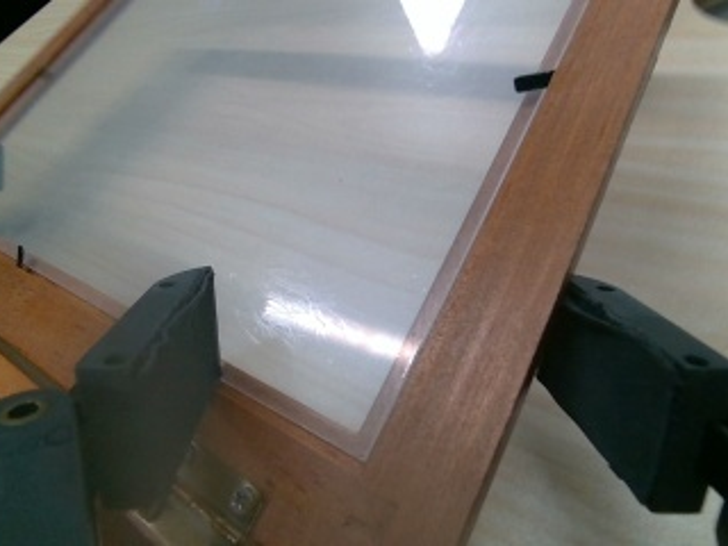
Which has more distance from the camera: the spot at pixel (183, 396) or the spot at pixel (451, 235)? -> The spot at pixel (451, 235)
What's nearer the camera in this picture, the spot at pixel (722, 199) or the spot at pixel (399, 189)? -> The spot at pixel (722, 199)
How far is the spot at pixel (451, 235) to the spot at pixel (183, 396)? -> 0.107 m
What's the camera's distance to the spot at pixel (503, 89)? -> 0.194 m
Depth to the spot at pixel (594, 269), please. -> 0.144 m
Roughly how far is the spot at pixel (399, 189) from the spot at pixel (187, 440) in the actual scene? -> 0.123 m
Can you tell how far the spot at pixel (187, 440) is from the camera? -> 0.078 m
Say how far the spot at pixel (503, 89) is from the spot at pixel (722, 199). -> 0.085 m
